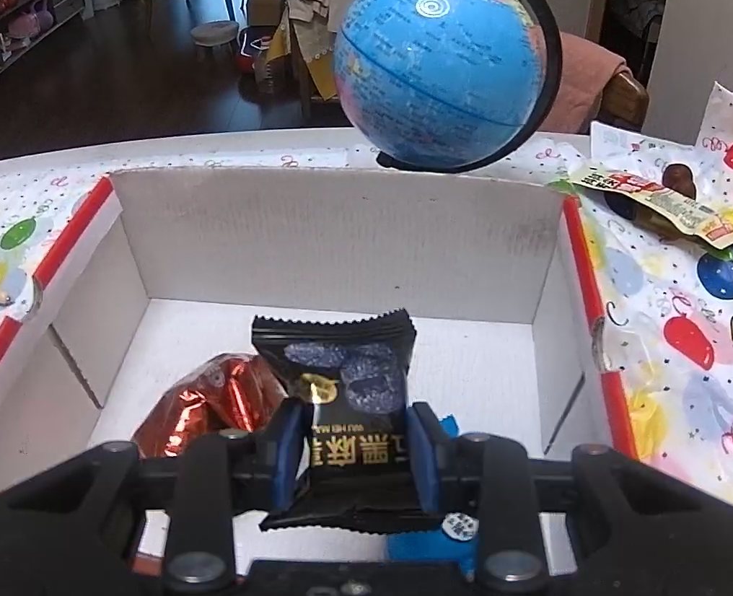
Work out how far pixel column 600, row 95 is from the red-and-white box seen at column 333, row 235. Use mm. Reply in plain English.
The vector from pixel column 600, row 95 to the red-and-white box seen at column 333, row 235 has a length of 543mm.
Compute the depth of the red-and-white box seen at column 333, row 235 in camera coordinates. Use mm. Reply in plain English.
From where the picture was taken, the red-and-white box seen at column 333, row 235 is about 319mm away.
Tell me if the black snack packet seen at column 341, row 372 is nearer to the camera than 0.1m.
Nope.
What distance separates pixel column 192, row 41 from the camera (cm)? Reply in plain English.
Pixel column 192, row 41 has a depth from the camera of 285.2cm.
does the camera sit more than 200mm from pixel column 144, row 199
Yep.
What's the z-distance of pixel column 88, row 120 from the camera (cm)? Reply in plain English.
From where the picture was taken, pixel column 88, row 120 is about 218.3cm away.
